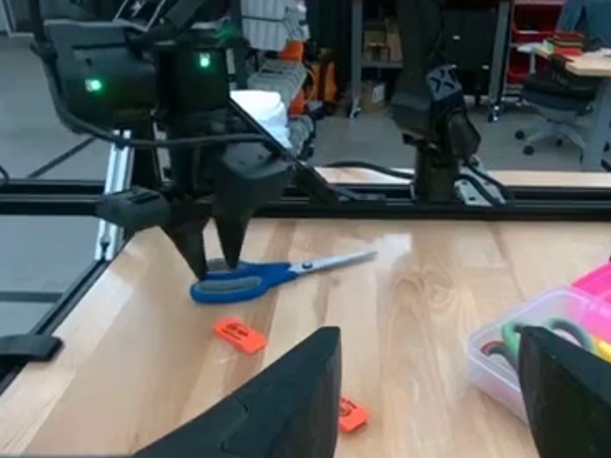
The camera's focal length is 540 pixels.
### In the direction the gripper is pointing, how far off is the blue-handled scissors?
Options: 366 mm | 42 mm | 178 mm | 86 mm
366 mm

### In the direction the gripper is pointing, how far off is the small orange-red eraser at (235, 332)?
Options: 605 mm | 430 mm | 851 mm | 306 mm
306 mm

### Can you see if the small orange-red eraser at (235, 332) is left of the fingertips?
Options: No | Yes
Yes

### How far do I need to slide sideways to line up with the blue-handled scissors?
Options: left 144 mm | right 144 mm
left 144 mm

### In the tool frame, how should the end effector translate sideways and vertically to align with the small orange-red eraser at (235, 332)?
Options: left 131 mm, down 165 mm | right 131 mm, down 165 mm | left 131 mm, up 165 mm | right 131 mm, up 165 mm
left 131 mm, down 165 mm

